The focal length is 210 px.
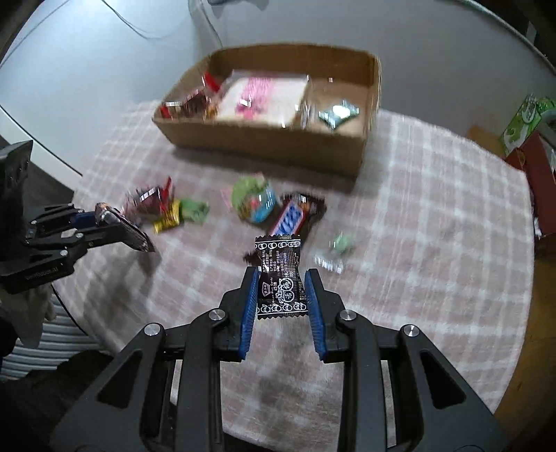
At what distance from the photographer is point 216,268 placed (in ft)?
0.650

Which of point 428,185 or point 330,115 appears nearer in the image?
point 428,185

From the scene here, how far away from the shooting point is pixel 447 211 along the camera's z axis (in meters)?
0.173

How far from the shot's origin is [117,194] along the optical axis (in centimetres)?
26.9

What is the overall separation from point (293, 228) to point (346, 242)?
0.165 feet

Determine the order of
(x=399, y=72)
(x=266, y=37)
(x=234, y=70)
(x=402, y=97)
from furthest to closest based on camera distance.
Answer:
(x=402, y=97), (x=266, y=37), (x=399, y=72), (x=234, y=70)

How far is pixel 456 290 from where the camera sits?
0.474 feet

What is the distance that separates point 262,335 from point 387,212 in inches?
6.32

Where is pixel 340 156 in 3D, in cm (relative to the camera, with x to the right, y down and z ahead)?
(5.4, -5.6, 17.9)

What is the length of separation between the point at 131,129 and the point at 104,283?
29.9 centimetres

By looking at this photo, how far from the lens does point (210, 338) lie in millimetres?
64

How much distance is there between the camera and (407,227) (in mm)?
177

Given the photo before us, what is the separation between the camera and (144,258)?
8.54 inches

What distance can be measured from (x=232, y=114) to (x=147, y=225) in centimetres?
17.1

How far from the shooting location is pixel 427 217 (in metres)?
0.176

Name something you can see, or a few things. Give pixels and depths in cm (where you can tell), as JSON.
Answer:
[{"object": "green carton", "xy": [525, 118]}, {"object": "small silvery packet", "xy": [338, 113], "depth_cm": 22.2}, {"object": "small green candy", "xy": [342, 241], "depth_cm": 18.5}, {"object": "small dark candy packet", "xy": [281, 278], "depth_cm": 11.7}, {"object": "bar", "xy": [125, 229], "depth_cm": 16.4}, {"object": "green round snack", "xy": [254, 202], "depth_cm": 19.4}]

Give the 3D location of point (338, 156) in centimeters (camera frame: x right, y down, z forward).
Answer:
(5.3, -5.6, 17.9)

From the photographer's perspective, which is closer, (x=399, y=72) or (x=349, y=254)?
(x=349, y=254)
